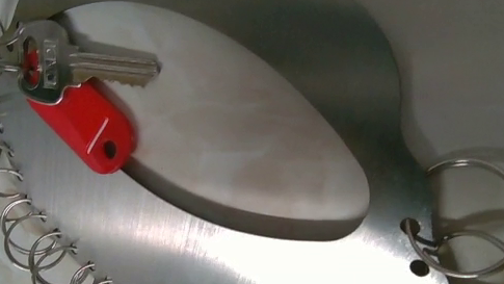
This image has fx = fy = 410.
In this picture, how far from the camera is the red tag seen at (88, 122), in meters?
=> I'd say 0.122 m.
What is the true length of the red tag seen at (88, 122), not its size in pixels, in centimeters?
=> Probably 2.8 cm.
